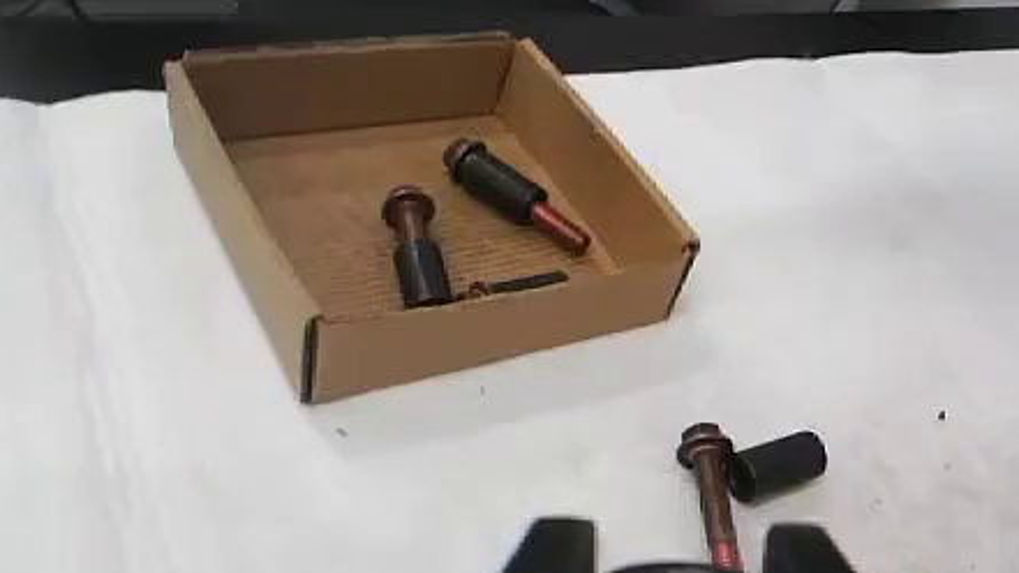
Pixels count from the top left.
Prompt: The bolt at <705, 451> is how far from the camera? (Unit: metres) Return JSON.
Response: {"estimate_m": 0.393}

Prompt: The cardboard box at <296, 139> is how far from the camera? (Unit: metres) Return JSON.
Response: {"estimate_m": 0.481}

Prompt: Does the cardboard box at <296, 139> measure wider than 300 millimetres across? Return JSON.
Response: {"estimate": false}

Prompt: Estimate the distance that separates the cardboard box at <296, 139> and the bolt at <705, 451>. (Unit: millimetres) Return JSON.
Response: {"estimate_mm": 225}

